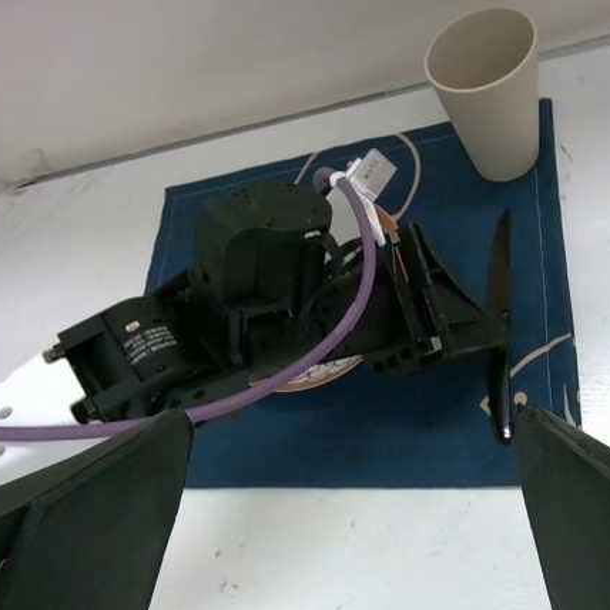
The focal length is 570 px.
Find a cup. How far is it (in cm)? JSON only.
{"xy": [483, 57], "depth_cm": 46.2}
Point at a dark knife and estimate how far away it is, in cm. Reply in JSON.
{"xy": [499, 270], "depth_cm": 48.7}
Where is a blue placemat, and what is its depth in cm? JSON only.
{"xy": [359, 431], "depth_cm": 48.0}
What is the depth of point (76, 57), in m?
0.64
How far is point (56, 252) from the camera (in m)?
0.75
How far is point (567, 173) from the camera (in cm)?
50.3
